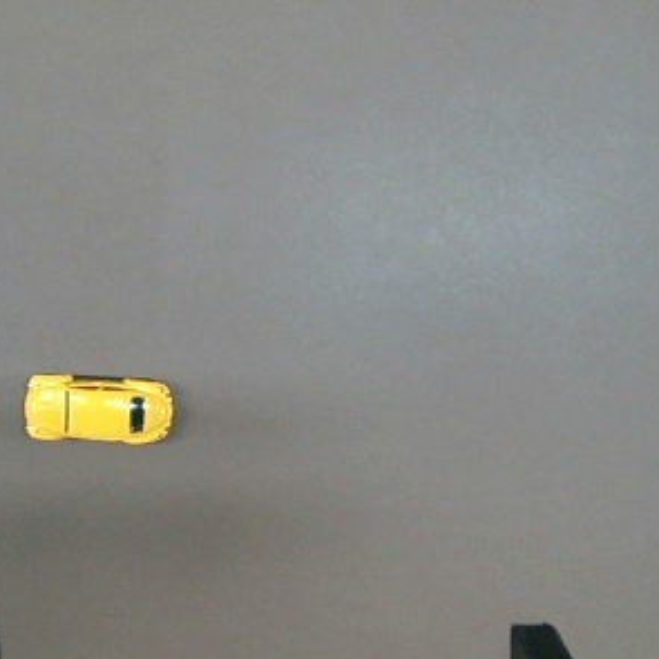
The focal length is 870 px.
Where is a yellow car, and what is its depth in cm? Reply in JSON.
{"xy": [70, 405], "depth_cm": 60.3}
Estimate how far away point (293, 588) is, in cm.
64.2
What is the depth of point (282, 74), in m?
0.628
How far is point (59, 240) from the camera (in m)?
0.635
